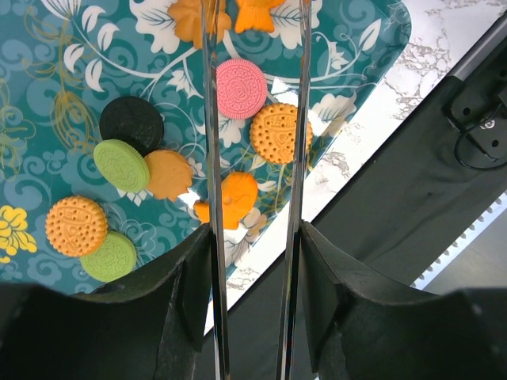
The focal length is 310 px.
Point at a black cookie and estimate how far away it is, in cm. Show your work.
Location: (131, 120)
Edges: (103, 111), (162, 135)
Apparent size = sqrt((162 - 103)^2 + (135 - 111)^2) = 64 px
Real size: about 4.5 cm
Depth = focal length * real size / apparent size = 310 * 4.5 / 64 = 21.8 cm
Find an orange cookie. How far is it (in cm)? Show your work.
Location: (76, 222)
Edges: (46, 234), (105, 218)
Apparent size = sqrt((105 - 46)^2 + (234 - 218)^2) = 61 px
Real size: about 5.0 cm
Depth = focal length * real size / apparent size = 310 * 5.0 / 61 = 25.4 cm
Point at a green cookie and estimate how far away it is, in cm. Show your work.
Location: (119, 161)
Edges: (99, 143), (144, 188)
Apparent size = sqrt((144 - 99)^2 + (188 - 143)^2) = 64 px
Real size: about 4.4 cm
Depth = focal length * real size / apparent size = 310 * 4.4 / 64 = 21.3 cm
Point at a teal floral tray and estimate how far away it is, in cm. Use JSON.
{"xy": [74, 55], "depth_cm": 22.7}
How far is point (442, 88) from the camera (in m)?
0.26
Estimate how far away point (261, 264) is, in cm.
28.4
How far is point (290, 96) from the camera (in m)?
0.25
